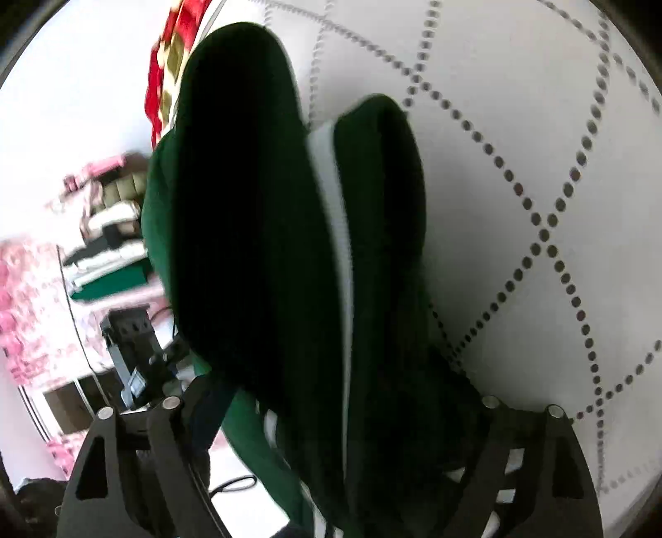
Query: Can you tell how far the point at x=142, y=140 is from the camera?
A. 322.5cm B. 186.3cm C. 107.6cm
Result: C. 107.6cm
